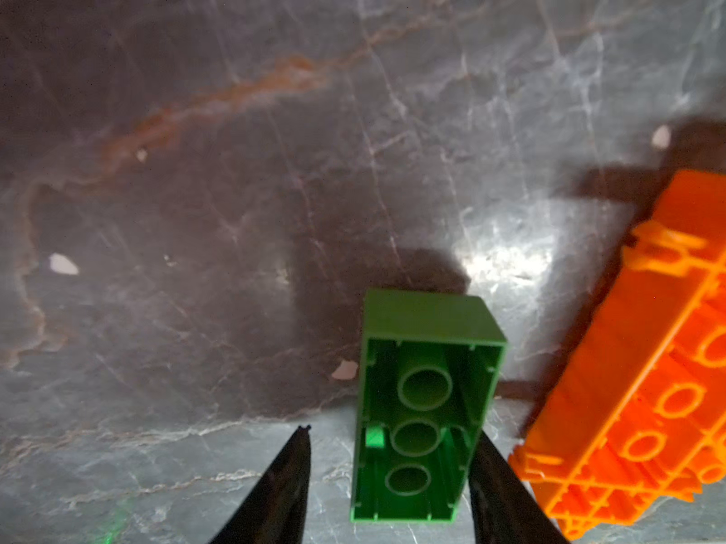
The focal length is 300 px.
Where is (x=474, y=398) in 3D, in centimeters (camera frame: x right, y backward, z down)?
(2.8, -7.5, 3.0)

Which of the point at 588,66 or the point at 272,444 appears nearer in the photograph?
the point at 588,66

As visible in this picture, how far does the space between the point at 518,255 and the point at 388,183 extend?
1.58 inches

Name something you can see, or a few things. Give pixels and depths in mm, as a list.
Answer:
- bench [192, 235]: 81 mm
- green brick [420, 405]: 73 mm
- orange beam [690, 357]: 66 mm

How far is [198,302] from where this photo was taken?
0.293 feet

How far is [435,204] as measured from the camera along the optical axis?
0.075 meters

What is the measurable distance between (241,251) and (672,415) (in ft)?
0.389

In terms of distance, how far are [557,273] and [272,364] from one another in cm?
8.8

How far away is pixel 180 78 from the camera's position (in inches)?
2.64

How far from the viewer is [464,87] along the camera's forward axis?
65mm

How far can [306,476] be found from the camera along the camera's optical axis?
0.305 ft

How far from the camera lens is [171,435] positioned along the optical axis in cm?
11.2

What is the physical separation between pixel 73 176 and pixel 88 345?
0.157 feet

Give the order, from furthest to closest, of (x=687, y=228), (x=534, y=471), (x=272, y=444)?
(x=272, y=444) > (x=534, y=471) > (x=687, y=228)

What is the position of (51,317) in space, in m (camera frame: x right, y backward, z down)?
(-0.087, -0.093, 0.012)

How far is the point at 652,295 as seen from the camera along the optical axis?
6.6 centimetres

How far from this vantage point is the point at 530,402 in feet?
0.333
